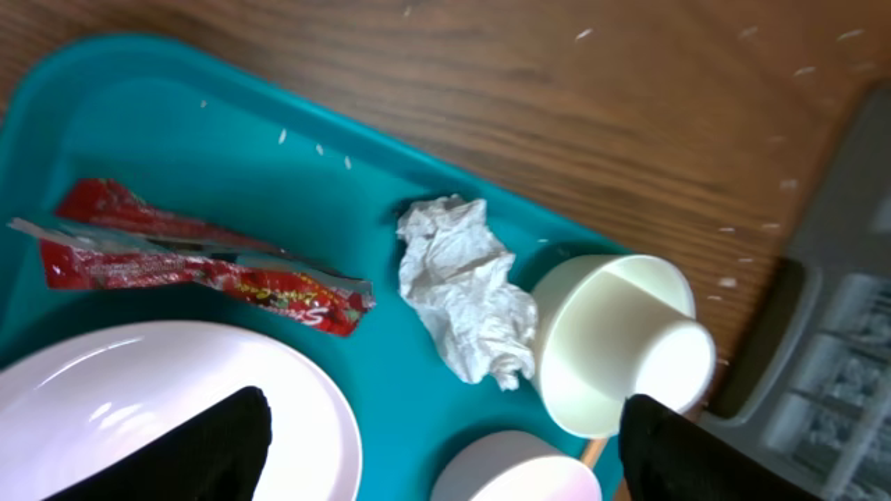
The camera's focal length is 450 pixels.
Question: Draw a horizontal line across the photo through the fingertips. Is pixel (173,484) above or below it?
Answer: below

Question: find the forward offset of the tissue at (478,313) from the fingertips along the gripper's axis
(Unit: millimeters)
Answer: 131 millimeters

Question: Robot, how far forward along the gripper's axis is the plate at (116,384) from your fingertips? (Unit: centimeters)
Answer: 8.8 centimeters

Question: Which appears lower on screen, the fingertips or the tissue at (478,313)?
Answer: the fingertips

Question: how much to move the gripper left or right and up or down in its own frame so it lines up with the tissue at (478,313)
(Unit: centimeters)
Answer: right by 1.7 centimeters / down by 6.3 centimeters

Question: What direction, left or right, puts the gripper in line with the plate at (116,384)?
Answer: left

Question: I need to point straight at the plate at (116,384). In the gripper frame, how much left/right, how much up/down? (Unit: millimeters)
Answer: left by 153 millimeters / down by 74 millimeters

